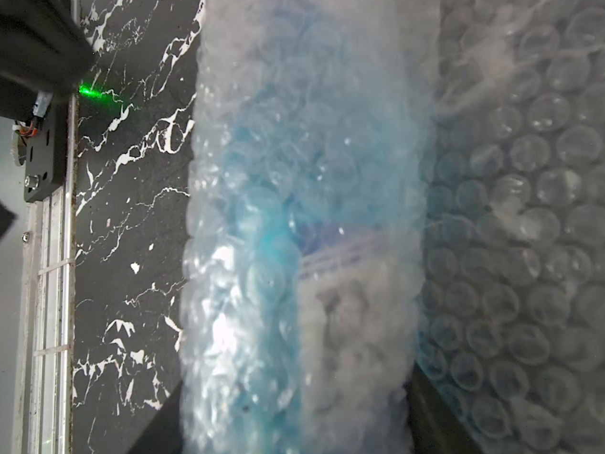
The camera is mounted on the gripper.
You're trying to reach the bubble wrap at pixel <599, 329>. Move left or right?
Right.
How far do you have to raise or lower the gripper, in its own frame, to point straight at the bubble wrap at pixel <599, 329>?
Up: 2.2 cm.
